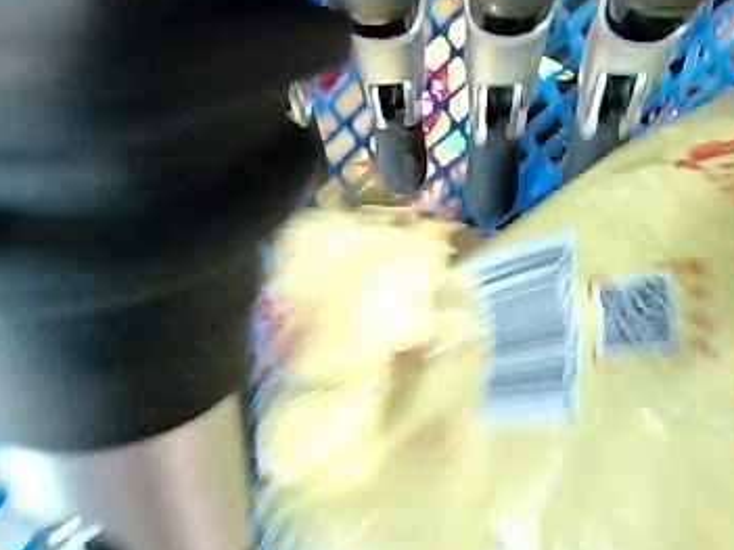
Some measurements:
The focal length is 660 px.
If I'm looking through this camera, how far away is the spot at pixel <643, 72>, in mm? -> It's about 126 mm away.
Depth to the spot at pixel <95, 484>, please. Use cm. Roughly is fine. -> It's about 7 cm away.
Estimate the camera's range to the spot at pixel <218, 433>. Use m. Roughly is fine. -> 0.07 m or so.
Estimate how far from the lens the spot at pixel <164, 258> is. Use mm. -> Somewhere near 57 mm.
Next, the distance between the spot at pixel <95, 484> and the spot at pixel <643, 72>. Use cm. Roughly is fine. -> 12 cm
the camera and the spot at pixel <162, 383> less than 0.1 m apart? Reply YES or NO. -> YES
